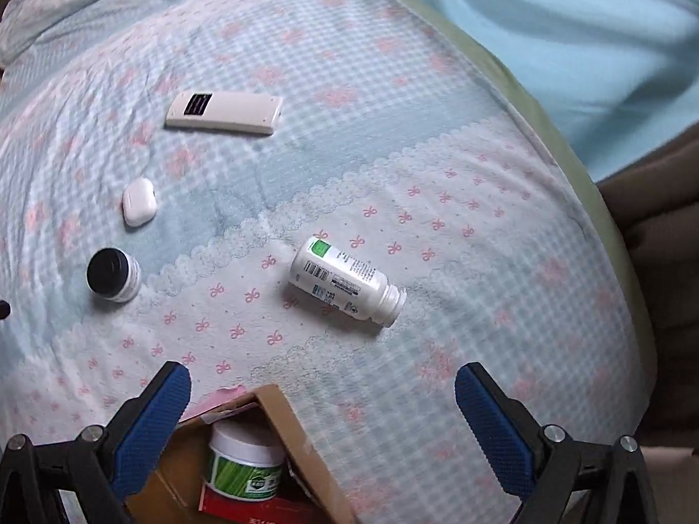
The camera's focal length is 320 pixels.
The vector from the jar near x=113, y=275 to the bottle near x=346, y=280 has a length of 233 millimeters.
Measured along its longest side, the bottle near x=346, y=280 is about 107 millimeters.
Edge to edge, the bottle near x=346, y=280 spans 48 millimeters.
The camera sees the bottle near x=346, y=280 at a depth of 275 millimeters.
